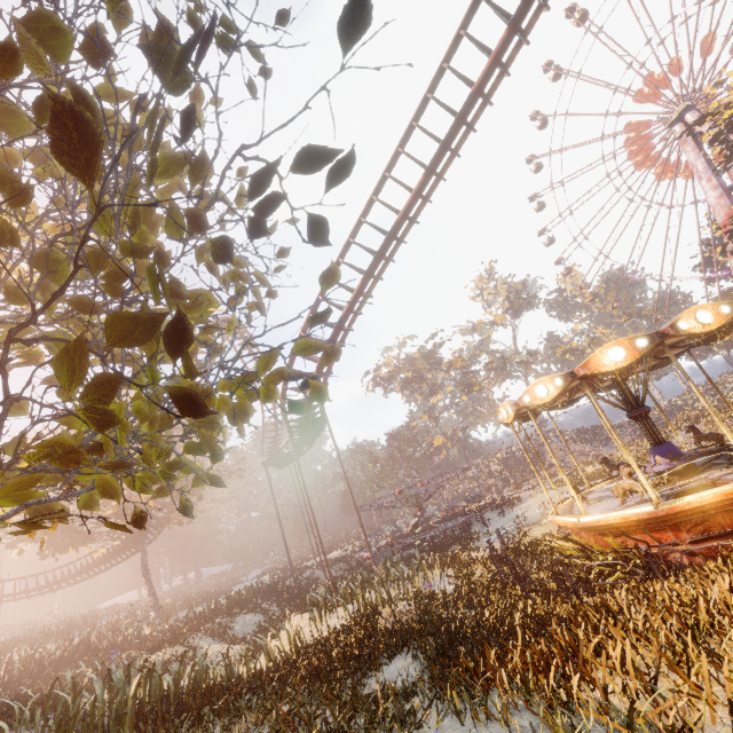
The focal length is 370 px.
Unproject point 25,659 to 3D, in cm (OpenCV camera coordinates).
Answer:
(-1675, 1438, 1802)

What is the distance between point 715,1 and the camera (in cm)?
3397

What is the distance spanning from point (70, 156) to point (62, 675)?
26.3m

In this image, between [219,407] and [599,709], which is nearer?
[219,407]

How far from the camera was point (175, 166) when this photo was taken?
182 centimetres

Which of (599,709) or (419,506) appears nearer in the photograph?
(599,709)

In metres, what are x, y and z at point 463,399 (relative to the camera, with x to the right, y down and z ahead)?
(15.30, 5.16, 57.94)

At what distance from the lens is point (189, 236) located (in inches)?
78.8

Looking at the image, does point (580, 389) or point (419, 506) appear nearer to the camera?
point (580, 389)

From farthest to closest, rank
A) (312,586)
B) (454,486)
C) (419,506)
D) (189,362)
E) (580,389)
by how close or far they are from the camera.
(454,486) → (419,506) → (312,586) → (580,389) → (189,362)

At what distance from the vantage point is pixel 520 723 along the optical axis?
3.60 meters

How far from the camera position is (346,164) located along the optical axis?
4.94ft

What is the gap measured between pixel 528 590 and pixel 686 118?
47272 mm

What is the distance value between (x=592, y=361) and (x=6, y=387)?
1066cm

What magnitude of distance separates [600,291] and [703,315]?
81321 millimetres

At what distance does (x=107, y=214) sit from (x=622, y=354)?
10.4 meters

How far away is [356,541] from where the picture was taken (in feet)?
143

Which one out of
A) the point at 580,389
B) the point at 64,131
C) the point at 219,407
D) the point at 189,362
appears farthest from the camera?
the point at 580,389

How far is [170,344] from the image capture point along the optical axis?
4.28 feet

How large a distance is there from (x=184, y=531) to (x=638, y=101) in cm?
9247

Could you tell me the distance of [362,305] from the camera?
17.1 m

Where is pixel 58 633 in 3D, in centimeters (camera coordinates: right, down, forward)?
(-2580, 2244, 3075)

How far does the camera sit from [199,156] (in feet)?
5.85
